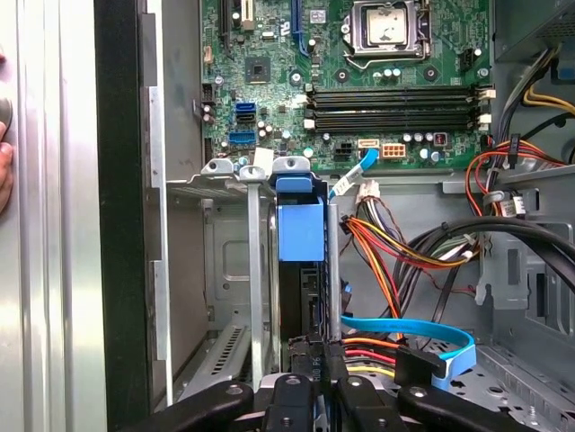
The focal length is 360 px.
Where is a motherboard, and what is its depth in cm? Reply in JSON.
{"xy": [326, 81], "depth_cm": 30.8}
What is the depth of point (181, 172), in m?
0.264
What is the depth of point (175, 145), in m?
0.254
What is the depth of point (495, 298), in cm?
26.5
